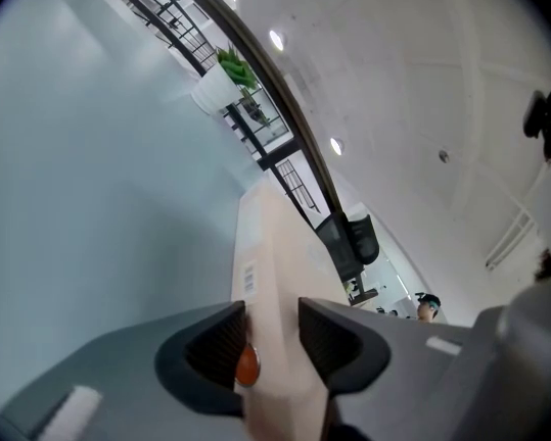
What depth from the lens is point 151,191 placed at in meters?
0.103

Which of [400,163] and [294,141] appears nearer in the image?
[294,141]

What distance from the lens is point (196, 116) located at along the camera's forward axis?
25.4cm

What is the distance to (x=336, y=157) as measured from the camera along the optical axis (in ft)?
16.731

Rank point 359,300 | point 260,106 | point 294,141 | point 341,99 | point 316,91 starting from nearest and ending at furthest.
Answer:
1. point 294,141
2. point 359,300
3. point 341,99
4. point 316,91
5. point 260,106

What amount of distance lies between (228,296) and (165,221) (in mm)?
82

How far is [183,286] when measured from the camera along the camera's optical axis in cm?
9.1

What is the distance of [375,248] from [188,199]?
104.4cm

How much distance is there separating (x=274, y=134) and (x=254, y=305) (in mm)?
6842

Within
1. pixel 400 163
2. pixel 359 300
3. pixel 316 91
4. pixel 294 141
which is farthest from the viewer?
pixel 316 91

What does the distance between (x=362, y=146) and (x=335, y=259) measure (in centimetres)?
442.9

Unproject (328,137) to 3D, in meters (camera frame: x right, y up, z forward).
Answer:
(1.920, 2.997, 5.034)

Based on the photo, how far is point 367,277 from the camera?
4055 millimetres

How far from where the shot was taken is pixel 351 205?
403.9cm

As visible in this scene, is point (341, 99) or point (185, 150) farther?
point (341, 99)

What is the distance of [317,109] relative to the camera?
4627 mm

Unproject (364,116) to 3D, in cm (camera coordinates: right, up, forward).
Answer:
(225.8, 262.6, 319.1)

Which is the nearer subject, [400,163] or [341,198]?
[400,163]

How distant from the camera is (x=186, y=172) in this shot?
0.158 metres

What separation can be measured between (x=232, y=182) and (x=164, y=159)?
144mm

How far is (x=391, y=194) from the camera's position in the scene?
3.172 m

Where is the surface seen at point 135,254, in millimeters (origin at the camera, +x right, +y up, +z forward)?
(-84, -20, 71)
